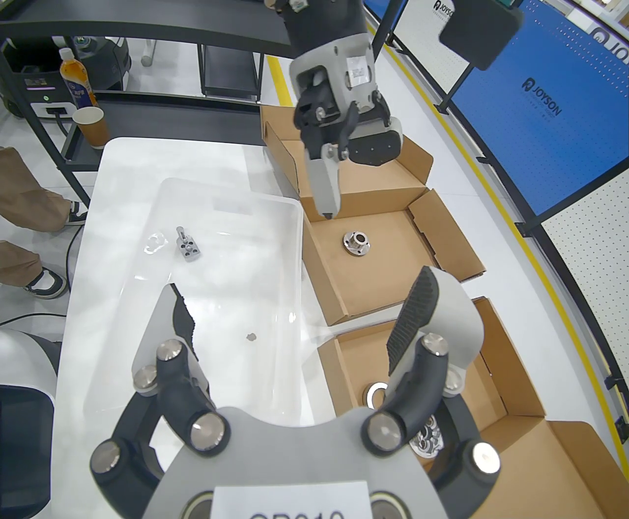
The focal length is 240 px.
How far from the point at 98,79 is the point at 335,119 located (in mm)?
1409

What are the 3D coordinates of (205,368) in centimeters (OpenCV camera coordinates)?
(-13.6, 14.8, 30.6)

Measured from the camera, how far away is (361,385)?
355 millimetres

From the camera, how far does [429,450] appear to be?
28.7 cm

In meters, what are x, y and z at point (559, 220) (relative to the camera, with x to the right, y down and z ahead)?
(1.271, -0.173, 1.125)

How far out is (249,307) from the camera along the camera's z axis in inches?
13.94

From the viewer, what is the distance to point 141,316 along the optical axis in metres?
0.31

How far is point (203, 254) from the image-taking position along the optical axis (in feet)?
1.21

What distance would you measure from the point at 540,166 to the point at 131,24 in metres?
1.89

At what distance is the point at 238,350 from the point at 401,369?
0.29m

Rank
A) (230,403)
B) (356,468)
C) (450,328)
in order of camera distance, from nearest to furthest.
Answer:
(356,468)
(450,328)
(230,403)

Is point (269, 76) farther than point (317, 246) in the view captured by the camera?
Yes

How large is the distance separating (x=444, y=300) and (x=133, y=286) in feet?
1.24

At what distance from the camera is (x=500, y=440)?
320 mm

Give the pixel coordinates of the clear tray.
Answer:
[232, 206]

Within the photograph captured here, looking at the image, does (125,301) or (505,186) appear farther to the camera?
(505,186)

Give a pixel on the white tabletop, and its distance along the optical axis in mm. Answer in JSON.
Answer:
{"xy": [122, 161], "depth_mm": 410}

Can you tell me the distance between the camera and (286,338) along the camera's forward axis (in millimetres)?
346

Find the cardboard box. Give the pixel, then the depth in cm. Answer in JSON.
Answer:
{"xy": [388, 274], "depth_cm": 46.4}

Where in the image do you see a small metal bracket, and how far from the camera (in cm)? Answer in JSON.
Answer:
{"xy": [188, 245], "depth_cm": 36.4}

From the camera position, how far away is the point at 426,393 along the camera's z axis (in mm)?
66
